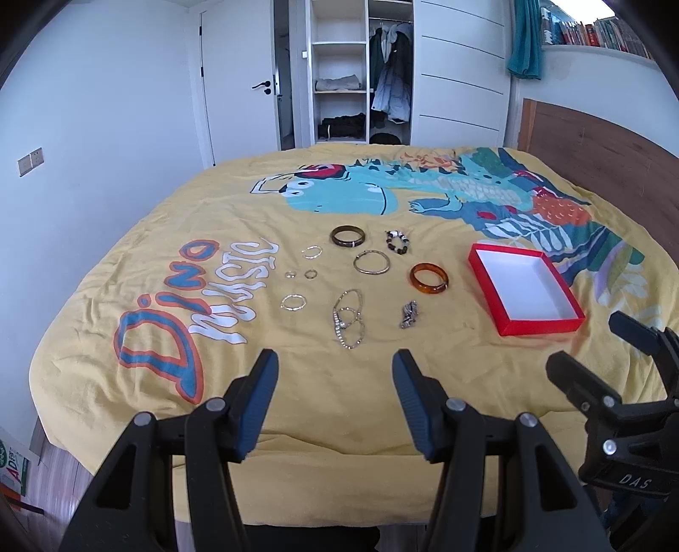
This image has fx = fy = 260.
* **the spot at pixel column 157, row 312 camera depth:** 15.0 in
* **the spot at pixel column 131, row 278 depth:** 18.5 in
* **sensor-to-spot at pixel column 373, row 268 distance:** 19.0 in
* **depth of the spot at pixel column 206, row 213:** 26.8 in
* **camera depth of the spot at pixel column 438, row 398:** 3.2 in
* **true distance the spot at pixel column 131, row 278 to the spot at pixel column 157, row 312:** 7.7 in
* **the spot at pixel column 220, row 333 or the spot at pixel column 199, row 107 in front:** the spot at pixel column 220, row 333
